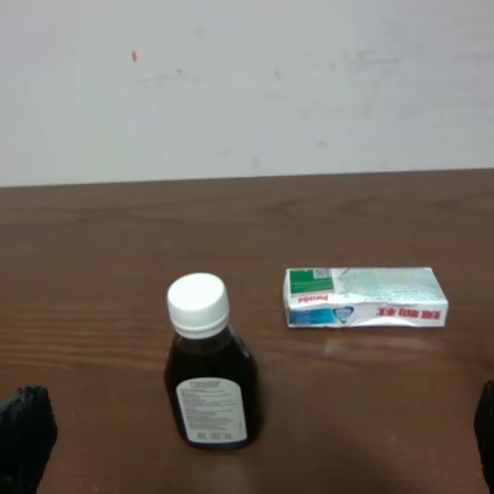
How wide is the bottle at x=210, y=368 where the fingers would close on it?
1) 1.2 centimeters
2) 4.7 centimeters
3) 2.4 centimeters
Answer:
2)
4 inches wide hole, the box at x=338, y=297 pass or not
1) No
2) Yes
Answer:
2)
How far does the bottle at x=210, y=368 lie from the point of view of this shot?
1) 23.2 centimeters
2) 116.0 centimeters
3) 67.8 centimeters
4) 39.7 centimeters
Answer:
1)
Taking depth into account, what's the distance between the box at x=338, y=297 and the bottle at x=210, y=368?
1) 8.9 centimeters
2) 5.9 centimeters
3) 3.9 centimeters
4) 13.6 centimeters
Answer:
4)
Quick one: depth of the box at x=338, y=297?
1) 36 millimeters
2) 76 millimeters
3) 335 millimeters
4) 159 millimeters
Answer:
3)
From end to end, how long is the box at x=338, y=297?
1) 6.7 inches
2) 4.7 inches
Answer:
2)
